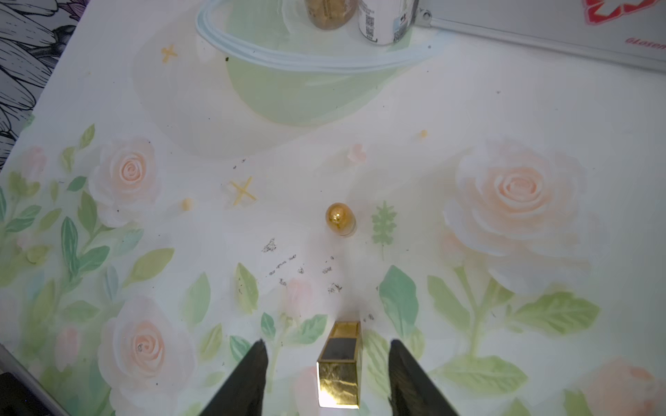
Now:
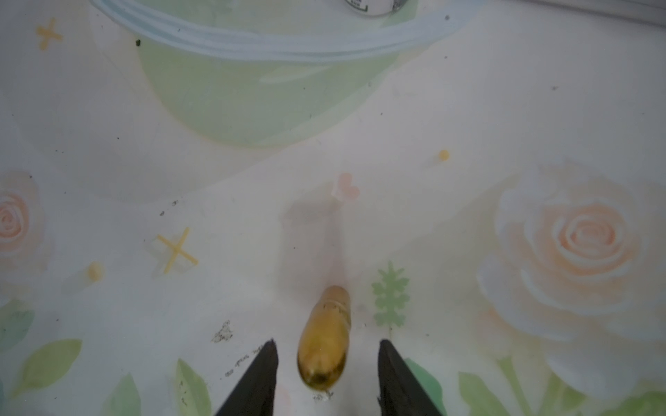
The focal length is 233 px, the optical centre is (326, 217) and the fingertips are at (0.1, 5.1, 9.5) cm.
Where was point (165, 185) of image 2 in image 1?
[238, 149]
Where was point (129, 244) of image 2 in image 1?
[211, 186]
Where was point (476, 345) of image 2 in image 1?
[440, 258]
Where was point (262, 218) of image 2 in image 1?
[301, 172]
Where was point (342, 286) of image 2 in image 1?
[351, 217]
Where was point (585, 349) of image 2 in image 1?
[514, 262]
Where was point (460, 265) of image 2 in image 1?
[431, 204]
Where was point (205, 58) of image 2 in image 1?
[270, 69]
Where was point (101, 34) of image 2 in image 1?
[203, 53]
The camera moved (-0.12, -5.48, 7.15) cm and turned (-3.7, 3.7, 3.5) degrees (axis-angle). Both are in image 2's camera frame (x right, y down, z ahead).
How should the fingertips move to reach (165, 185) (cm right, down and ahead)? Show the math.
Match in image 1: (238, 149)
Lens distortion: small
With the camera's turn undone = (238, 149) rotated by (3.7, -3.7, -3.5) degrees = (214, 136)
Shift in x = 214 − 165 = 49 px
Pixels from centre = 214 − 326 = -112 px
Depth = (focal length × move right − pixels from centre × move ahead) / shift = (233 × (-0.12) − (-112) × 7.15) / 49 = (-27.96 − (-800.8)) / 49 = 772.84 / 49 = 15.8 cm
Right of the camera ≈ -10.9 cm
Down from the camera ≈ -2.0 cm
Offset = (right, down, depth) − fingertips = (-10.9, -2.0, 15.8) − (0.1, 5.1, 9.5) = (-11.0, -7.1, 6.3) cm
Between the fingers? no
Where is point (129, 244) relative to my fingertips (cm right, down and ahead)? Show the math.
Match in image 1: (211, 186)
Lens distortion: small, but non-square pixels can throw off triangulation
Depth by eye ≈ 16.2 cm
Right of the camera ≈ -13.7 cm
Down from the camera ≈ 1.7 cm
Offset = (right, down, depth) − fingertips = (-13.7, 1.7, 16.2) − (0.1, 5.1, 9.5) = (-13.8, -3.4, 6.7) cm
Between the fingers? no
